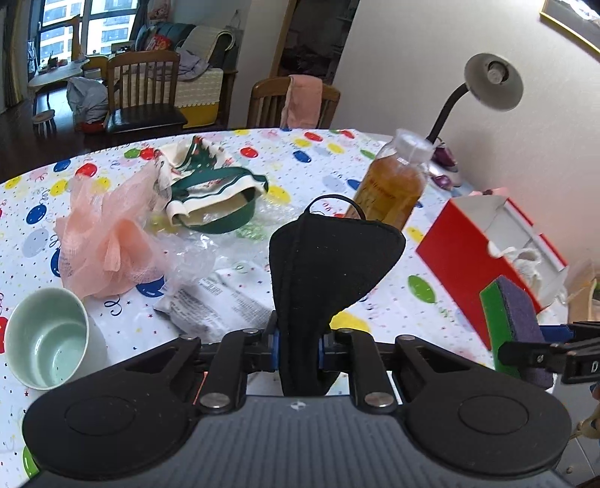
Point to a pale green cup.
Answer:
(45,341)

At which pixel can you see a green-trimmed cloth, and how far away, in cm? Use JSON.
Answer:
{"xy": [213, 195], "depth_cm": 31.2}

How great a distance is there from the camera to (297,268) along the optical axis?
12.5cm

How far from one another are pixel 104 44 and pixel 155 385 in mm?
4769

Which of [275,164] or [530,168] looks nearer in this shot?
[275,164]

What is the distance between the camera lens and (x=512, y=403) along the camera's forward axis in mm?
44

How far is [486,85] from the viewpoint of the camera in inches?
16.54

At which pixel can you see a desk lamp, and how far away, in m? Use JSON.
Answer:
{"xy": [491, 82], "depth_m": 0.409}

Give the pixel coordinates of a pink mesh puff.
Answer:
(105, 240)

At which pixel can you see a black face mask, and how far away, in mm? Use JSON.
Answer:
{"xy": [330, 259], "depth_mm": 126}

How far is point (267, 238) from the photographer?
1.127ft

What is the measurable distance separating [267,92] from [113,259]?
2.937 ft

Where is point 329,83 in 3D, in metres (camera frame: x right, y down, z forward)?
(0.363, -1.842, 2.734)

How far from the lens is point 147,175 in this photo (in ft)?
0.76

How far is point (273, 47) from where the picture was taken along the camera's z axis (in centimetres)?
164.7

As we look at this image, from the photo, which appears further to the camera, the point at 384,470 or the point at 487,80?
the point at 487,80

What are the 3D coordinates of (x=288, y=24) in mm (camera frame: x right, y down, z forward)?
(-60, -1613, 1551)

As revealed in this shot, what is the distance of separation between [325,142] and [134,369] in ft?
2.01

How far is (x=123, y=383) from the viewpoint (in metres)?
0.06

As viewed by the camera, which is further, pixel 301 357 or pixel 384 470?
pixel 301 357

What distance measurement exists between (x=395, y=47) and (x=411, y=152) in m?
0.89

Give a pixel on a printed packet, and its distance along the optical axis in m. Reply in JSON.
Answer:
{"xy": [221, 296], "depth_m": 0.228}

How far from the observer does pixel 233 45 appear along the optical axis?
152.3 cm
